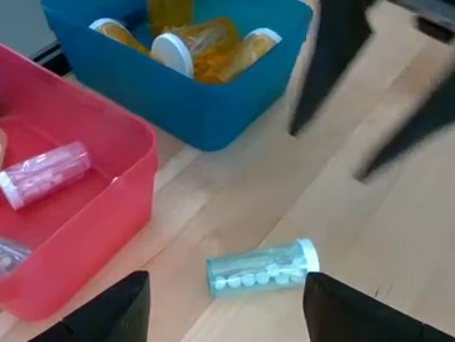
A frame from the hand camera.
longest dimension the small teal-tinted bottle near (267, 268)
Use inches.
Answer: Best guess, 2.6 in.
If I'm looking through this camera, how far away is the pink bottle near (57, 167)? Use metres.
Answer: Its depth is about 0.283 m.
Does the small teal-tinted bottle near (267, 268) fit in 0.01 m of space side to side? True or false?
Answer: False
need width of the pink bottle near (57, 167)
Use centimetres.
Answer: About 2.5 cm, judging by the image.
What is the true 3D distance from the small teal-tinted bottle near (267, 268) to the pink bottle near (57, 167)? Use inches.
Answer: Somewhere around 6.2 in.
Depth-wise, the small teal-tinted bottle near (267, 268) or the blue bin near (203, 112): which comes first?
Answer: Closer: the small teal-tinted bottle
